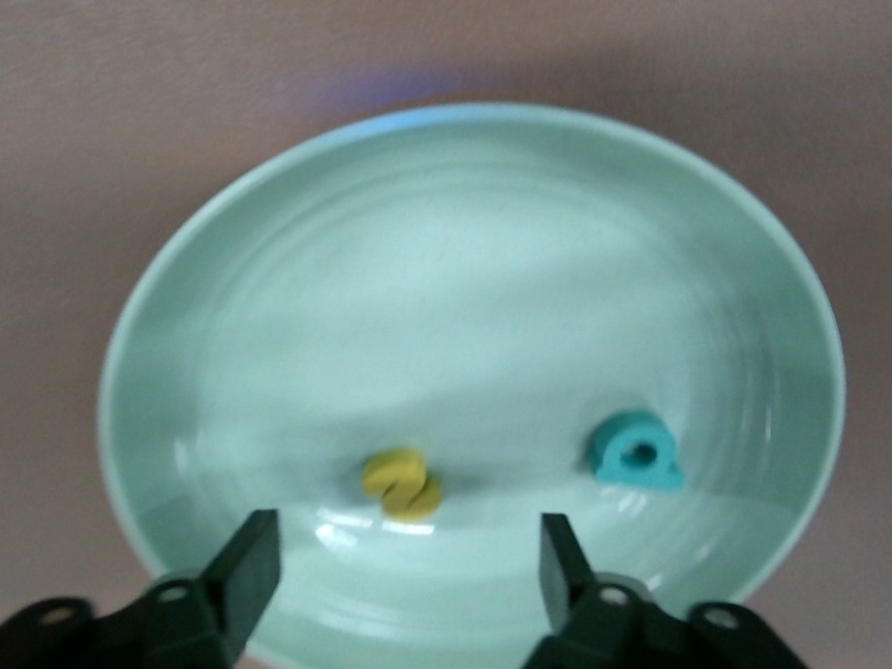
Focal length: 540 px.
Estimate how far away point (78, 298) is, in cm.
14.8
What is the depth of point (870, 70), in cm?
12.9
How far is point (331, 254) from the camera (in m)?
0.140
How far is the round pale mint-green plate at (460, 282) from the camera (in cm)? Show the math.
Actual span ≈ 18.6 cm
Edge pixels: (110, 494), (817, 279)
Span in the image = √((817 − 110)² + (494 − 279)²) = 739 px
Depth = focal length × actual span ÷ span in the image = 540 × 18.6 ÷ 739 = 13.6 cm
